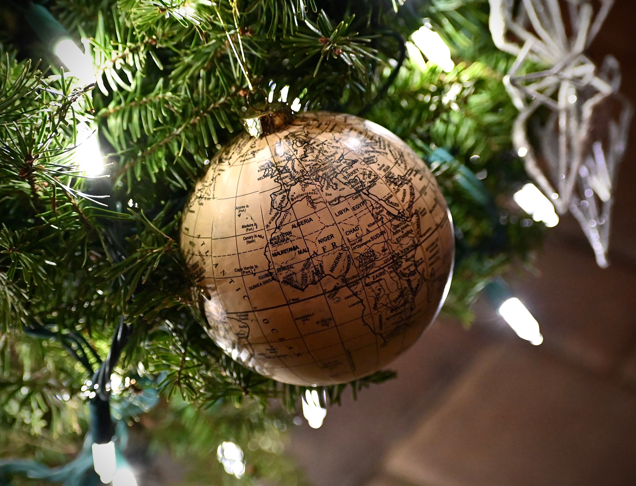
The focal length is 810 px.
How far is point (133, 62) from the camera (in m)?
0.252
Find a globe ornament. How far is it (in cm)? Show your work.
Position in the image: (318, 247)
Endpoints: (284, 110), (348, 381)
Size in the image = √((348 − 284)² + (381 − 110)²) = 278 px
Actual size ≈ 7.8 cm
Distance = focal length × actual size / size in the image = 810 × 7.8 / 278 = 22.7 cm
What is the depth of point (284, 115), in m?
0.238
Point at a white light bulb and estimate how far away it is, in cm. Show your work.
Position in the image: (88, 152)
Endpoints: (82, 123), (92, 175)
Size in the image = √((92 − 82)² + (175 − 123)²) = 53 px
Actual size ≈ 1.6 cm
Distance = focal length × actual size / size in the image = 810 × 1.6 / 53 = 24.5 cm
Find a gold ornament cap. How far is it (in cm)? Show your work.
Position in the image: (266, 118)
Endpoints: (243, 124), (291, 112)
Size in the image = √((291 − 243)² + (124 − 112)²) = 49 px
Actual size ≈ 1.5 cm
Distance = focal length × actual size / size in the image = 810 × 1.5 / 49 = 24.8 cm
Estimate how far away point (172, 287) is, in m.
0.245
